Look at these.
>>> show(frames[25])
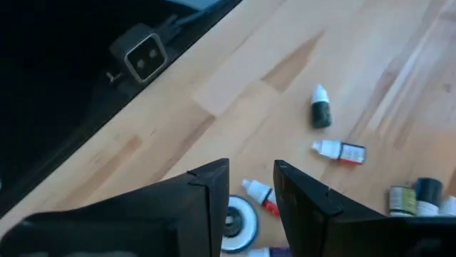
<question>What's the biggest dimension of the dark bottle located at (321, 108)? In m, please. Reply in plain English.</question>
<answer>About 0.050 meters, I think.</answer>
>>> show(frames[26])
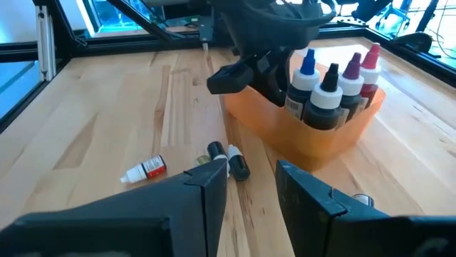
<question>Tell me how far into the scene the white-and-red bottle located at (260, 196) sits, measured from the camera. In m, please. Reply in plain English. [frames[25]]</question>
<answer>It's 0.210 meters away.</answer>
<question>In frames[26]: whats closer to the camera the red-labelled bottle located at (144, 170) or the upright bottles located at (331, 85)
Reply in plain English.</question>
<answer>Looks like the upright bottles.</answer>
